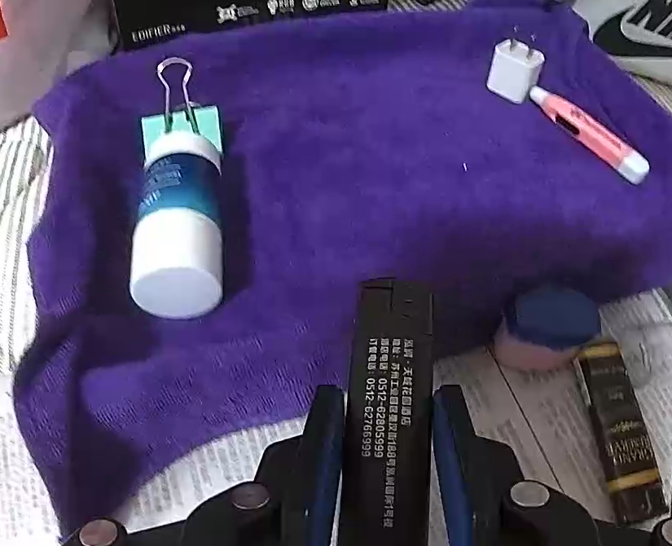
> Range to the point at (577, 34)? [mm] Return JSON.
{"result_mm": 286}
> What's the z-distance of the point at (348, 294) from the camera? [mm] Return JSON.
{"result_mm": 202}
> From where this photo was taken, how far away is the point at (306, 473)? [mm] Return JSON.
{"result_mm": 85}
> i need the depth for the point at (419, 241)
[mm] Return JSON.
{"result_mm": 218}
